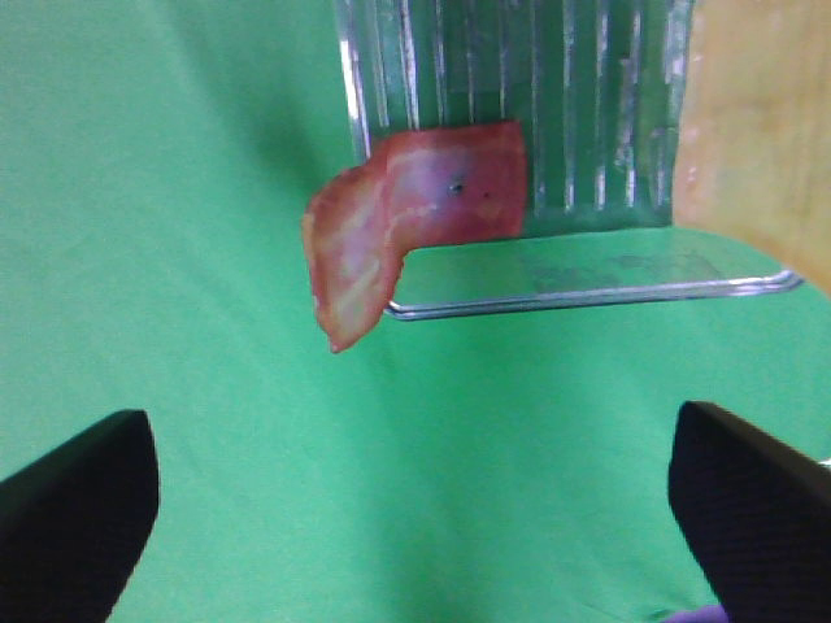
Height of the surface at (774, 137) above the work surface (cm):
3.4
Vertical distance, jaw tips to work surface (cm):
12.9
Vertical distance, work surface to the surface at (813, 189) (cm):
4.9
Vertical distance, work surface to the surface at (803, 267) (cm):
5.0
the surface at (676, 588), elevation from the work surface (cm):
0.0
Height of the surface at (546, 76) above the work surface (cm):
0.0
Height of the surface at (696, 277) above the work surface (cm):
4.3
